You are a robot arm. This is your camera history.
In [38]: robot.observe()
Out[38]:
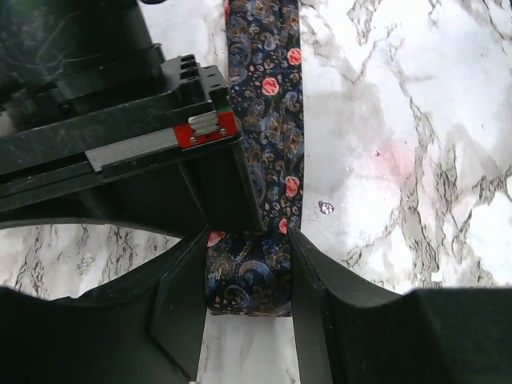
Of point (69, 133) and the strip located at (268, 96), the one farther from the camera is the strip located at (268, 96).
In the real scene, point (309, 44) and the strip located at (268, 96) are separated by 0.06 m, point to point.
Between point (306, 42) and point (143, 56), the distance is 0.15 m.
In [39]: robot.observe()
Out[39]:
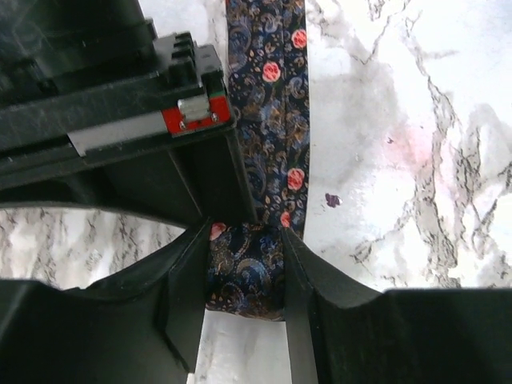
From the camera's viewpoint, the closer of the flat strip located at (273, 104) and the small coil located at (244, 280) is the small coil.
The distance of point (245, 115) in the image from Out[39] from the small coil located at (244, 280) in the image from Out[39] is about 0.09 m.
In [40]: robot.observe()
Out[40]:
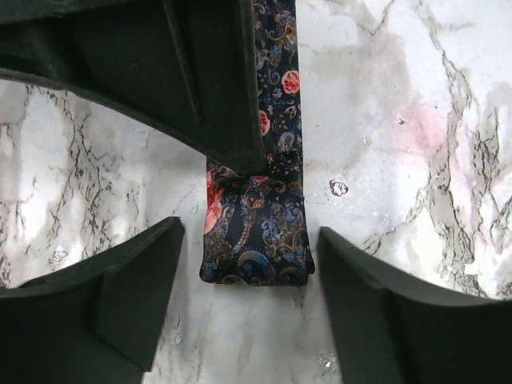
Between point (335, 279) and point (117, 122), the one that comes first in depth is point (335, 279).
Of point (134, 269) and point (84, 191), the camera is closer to point (134, 269).
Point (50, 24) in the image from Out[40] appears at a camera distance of 0.09 m.
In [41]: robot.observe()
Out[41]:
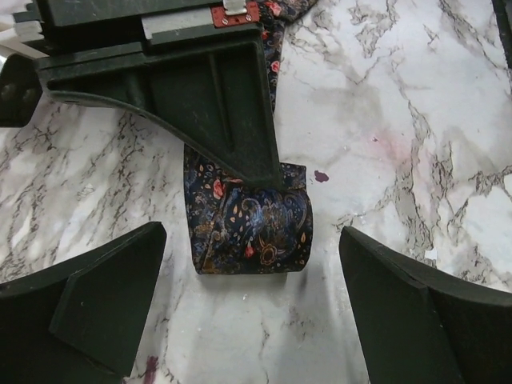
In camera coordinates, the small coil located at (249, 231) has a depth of 0.14 m.
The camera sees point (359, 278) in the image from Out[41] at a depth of 0.11 m.
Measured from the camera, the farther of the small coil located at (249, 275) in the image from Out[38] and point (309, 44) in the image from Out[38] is point (309, 44) in the image from Out[38].
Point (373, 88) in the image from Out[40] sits 0.17 m from the camera.
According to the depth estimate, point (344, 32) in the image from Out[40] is 0.17 m from the camera.
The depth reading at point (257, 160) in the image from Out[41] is 0.16 m.
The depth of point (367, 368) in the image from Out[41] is 0.11 m.
